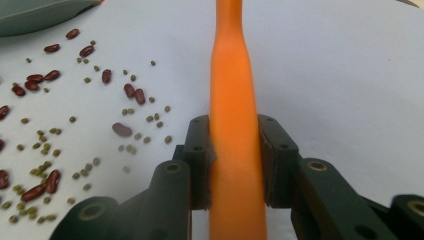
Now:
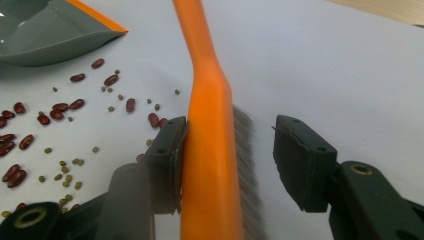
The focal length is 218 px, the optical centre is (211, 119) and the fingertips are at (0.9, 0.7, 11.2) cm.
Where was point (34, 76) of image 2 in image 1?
[6, 46]
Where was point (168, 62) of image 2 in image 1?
[145, 33]
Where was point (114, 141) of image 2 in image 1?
[91, 111]
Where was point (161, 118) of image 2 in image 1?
[137, 88]
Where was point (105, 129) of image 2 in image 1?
[82, 100]
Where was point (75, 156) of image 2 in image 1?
[52, 126]
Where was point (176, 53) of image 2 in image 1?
[153, 24]
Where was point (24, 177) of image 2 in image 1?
[2, 146]
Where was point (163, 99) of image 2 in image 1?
[139, 70]
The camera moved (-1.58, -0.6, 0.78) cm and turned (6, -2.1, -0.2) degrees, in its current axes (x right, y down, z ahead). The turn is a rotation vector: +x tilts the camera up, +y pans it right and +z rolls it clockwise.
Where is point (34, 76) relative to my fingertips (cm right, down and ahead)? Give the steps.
In image 1: (6, 46)
Lens distortion: small
Corrected for the turn = (6, 46) rotated by (-6, 2.1, 0.2) degrees = (26, 72)
Disparity in x = 26 - 34 = -8 px, too small to triangulate
Depth: about 24.9 cm
Right of the camera: about -20.5 cm
Down from the camera: about -5.0 cm
From the fingertips = (right, down, depth) - fingertips = (-20.5, -5.0, 24.9) - (0.9, 0.7, 11.2) = (-21.4, -5.7, 13.7) cm
Between the fingers? no
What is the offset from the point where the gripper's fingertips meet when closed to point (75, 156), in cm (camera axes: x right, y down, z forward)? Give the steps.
In image 1: (52, 126)
Lens distortion: small
Corrected for the turn = (52, 126) rotated by (-6, 2.1, 0.2) degrees = (63, 148)
Disparity in x = 63 - 75 = -12 px
Pixels from centre = 63 - 211 = -148 px
Depth = (focal length * move right - pixels from centre * move ahead) / disparity = (218 * (-1.58) - (-148) * 0.78) / (-12) = (-344.44 - (-115.44)) / (-12) = -229 / (-12) = 19.1 cm
Right of the camera = (x - centre x) * depth / focal length = (75 - 211) * 19.1 / 218 = -11.9 cm
Down from the camera = (y - centre y) * depth / focal length = (156 - 119) * 19.1 / 218 = 3.2 cm
From the fingertips = (right, down, depth) - fingertips = (-11.9, 3.2, 19.1) - (0.9, 0.7, 11.2) = (-12.8, 2.5, 7.9) cm
Between the fingers? no
